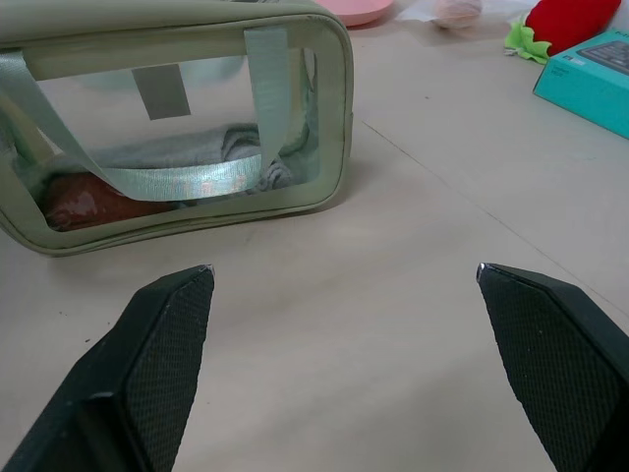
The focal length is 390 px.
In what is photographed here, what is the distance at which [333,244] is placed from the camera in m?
0.30

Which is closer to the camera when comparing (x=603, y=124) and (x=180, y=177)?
(x=180, y=177)

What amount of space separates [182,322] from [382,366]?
0.18 metres

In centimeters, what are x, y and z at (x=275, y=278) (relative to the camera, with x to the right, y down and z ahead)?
(-2.4, 3.1, 27.9)

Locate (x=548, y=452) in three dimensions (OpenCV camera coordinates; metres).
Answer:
(0.045, 0.041, 0.073)

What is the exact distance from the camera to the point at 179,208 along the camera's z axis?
11.78 inches

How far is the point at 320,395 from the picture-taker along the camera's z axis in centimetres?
21.7

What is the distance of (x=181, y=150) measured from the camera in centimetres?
28.9

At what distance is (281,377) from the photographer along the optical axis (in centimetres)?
22.4

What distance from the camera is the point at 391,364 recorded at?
22.8 centimetres

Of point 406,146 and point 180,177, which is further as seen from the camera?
point 406,146

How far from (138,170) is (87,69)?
7.6 centimetres

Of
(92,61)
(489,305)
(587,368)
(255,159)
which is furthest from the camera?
(255,159)

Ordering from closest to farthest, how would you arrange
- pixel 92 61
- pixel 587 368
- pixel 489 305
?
pixel 587 368 < pixel 489 305 < pixel 92 61

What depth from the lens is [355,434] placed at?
20.1 centimetres

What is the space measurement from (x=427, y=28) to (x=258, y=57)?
0.47 m

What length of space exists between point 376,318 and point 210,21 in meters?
0.20

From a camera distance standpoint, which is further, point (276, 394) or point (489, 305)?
point (276, 394)

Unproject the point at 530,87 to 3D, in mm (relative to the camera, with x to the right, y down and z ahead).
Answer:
(280, -190, 486)

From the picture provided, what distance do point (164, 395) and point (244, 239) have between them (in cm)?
24.0

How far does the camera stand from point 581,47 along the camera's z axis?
46.8 cm

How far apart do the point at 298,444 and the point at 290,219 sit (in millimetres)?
173

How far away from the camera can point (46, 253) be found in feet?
0.92
